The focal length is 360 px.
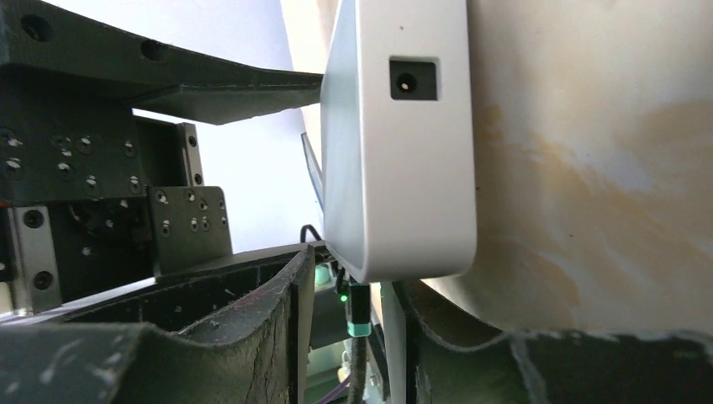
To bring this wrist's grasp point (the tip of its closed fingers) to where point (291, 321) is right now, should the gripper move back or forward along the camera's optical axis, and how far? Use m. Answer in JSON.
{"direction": "back", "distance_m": 0.057}

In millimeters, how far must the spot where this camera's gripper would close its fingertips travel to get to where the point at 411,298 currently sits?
60

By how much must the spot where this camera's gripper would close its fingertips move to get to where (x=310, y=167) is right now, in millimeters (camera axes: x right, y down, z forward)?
(-72, -82, 448)

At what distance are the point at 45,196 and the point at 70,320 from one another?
4.0 centimetres

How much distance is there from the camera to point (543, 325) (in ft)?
0.265

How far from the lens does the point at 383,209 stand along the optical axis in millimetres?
74

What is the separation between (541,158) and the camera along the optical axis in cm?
6.7

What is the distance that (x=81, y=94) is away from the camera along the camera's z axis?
5.09 inches

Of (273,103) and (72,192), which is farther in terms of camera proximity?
(273,103)

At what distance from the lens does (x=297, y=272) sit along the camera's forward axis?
0.111 meters

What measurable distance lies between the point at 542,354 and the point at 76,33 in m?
0.151

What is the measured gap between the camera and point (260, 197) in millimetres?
675

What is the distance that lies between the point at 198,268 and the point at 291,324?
82mm

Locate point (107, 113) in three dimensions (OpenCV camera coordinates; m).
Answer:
(-0.096, -0.035, 0.138)

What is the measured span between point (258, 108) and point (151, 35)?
0.386 metres

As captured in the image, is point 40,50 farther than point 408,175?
Yes

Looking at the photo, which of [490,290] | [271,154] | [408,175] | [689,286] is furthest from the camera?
[271,154]

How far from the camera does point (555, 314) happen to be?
0.076 meters

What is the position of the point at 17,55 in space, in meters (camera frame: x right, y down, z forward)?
(-0.097, -0.042, 0.102)

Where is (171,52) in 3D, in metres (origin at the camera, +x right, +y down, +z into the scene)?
(-0.069, -0.056, 0.134)

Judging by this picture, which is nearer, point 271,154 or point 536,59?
point 536,59

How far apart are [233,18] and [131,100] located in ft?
1.274

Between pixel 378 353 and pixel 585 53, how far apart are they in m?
0.356

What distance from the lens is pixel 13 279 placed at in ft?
0.374

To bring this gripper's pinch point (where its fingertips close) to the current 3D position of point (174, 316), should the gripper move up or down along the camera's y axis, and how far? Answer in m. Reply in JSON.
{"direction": "down", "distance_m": 0.020}

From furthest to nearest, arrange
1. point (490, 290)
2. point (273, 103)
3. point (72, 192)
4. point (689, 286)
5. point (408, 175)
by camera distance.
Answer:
point (273, 103), point (72, 192), point (490, 290), point (408, 175), point (689, 286)

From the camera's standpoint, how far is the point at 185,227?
6.65 inches
